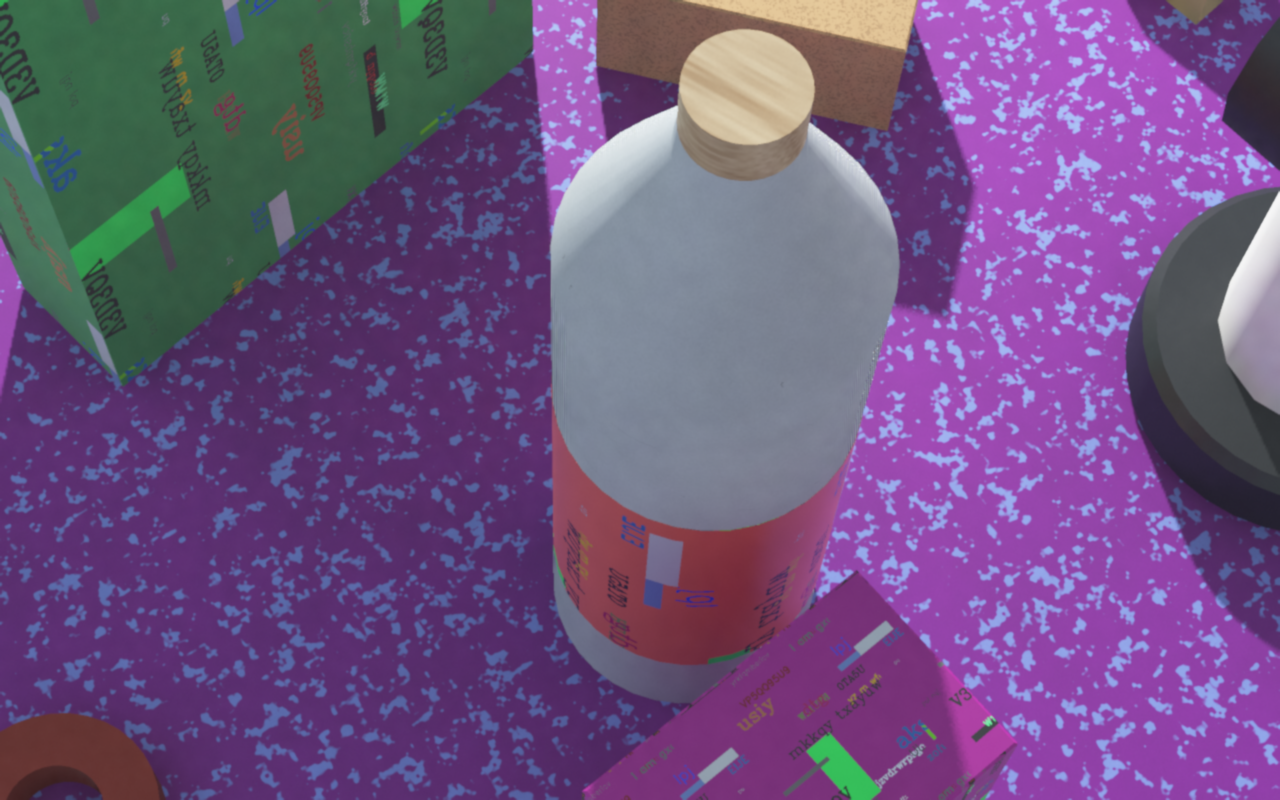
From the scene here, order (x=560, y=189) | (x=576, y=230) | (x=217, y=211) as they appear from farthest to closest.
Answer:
(x=560, y=189) > (x=217, y=211) > (x=576, y=230)

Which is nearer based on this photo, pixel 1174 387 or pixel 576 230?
pixel 576 230

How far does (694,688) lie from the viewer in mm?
780

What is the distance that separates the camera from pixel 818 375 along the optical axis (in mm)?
583

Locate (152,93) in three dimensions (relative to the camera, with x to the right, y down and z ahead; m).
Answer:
(-0.146, -0.092, 0.718)

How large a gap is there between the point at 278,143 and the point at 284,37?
5.4 centimetres

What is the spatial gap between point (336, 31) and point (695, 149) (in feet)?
0.893

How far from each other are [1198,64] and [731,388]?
1.306ft

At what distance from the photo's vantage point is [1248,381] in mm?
806

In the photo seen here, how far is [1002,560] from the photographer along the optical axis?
81.9 cm

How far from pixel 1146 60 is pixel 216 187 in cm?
35.7

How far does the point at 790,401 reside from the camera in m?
0.584

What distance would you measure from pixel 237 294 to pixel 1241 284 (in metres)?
0.348

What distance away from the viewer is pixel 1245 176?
88.6cm

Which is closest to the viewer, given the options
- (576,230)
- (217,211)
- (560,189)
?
(576,230)

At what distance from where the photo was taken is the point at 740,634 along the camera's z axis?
739 millimetres

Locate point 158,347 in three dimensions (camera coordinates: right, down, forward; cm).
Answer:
(-16.8, -1.8, 83.5)

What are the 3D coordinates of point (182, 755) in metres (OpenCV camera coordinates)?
(-0.150, 0.116, 0.782)

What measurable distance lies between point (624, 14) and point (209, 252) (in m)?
0.173

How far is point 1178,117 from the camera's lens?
896 millimetres

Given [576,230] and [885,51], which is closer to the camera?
[576,230]

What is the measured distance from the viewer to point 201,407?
32.83 inches

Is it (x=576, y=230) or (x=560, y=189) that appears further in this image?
(x=560, y=189)
